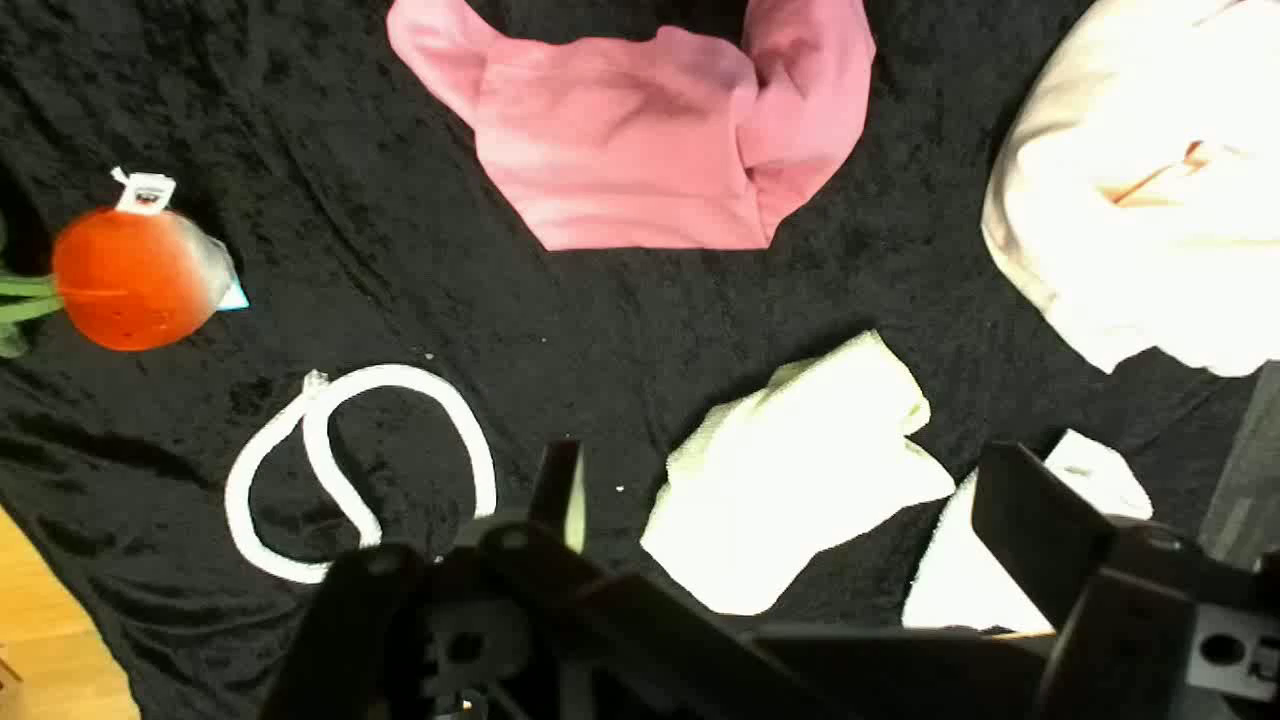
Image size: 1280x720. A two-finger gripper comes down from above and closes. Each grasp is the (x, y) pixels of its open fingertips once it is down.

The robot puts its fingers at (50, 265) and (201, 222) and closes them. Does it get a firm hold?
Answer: Yes

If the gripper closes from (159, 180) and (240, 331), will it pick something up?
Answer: No

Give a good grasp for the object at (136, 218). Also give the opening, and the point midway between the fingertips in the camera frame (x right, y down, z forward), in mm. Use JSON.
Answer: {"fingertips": [[48, 236], [229, 298]], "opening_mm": 88, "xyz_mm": [-264, -50, 386]}

